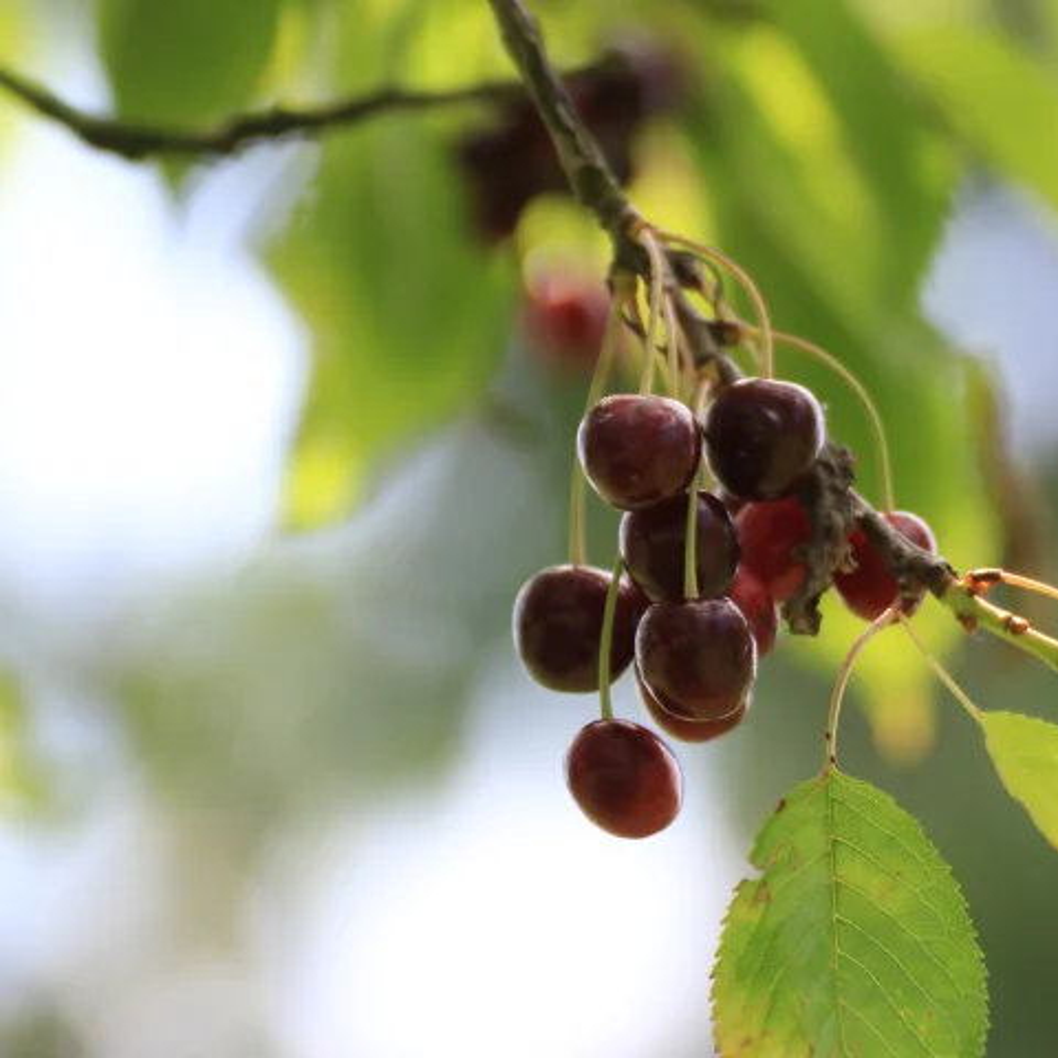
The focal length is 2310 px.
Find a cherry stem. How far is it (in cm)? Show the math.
Location: (594, 397)
Endpoints: (571, 560), (616, 278)
Size in the image = sqrt((616 - 571)**2 + (560 - 278)**2) = 286 px
Real size ~ 3.7 cm
Depth = focal length * real size / size in the image = 2310 * 3.7 / 286 = 29.9 cm
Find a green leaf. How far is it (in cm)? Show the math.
Location: (849, 327)
Endpoints: (770, 29), (929, 750)
Size in the image = sqrt((929 - 770)**2 + (750 - 29)**2) = 738 px
Real size ~ 12.7 cm
Depth = focal length * real size / size in the image = 2310 * 12.7 / 738 = 39.8 cm
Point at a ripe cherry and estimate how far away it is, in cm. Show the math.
Location: (574, 627)
Endpoints: (525, 664), (631, 583)
Size in the image = sqrt((631 - 525)**2 + (664 - 583)**2) = 133 px
Real size ~ 1.6 cm
Depth = focal length * real size / size in the image = 2310 * 1.6 / 133 = 27.8 cm
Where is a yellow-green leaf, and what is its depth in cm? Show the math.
Location: (384, 311)
Endpoints: (344, 514), (411, 122)
Size in the image = sqrt((411 - 344)**2 + (514 - 122)**2) = 398 px
Real size ~ 6.9 cm
Depth = focal length * real size / size in the image = 2310 * 6.9 / 398 = 40.0 cm
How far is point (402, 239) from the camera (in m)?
0.397
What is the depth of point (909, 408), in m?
0.384
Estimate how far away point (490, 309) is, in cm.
40.8
